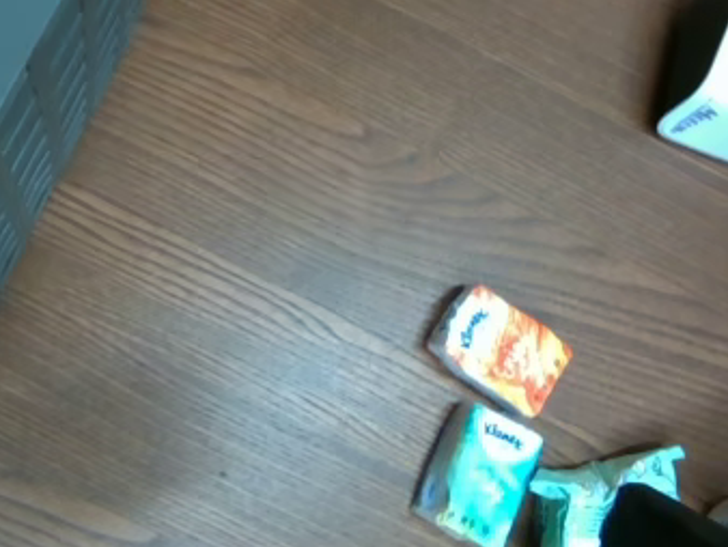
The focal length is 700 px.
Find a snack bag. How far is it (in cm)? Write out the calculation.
Pixel: (505, 352)
Opposite edges: (446, 313), (553, 386)
Apparent span = √((553 - 446)² + (386 - 313)²) = 130 px
True span ≈ 7.8 cm
Depth = focal length × true span / apparent span = 700 × 7.8 / 130 = 42.0 cm
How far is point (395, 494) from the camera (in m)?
0.427
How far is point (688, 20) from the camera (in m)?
0.504
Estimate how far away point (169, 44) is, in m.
0.449
